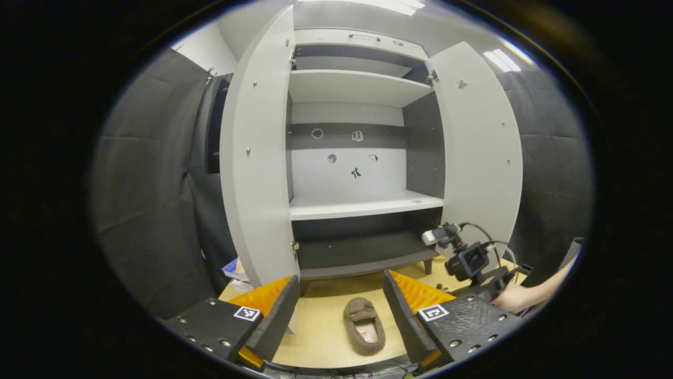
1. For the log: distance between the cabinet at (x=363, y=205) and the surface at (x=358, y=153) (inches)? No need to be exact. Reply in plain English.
Just about 11 inches.
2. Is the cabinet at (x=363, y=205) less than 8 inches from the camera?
no
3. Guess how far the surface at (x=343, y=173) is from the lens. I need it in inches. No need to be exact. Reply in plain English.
Its depth is about 26 inches.
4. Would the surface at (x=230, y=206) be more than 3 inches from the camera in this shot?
yes
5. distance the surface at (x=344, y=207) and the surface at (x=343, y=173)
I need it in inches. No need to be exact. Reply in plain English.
About 9 inches, straight-line.
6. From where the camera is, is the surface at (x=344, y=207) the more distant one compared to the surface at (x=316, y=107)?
no
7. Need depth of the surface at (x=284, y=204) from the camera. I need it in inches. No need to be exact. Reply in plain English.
The surface at (x=284, y=204) sits about 14 inches away.
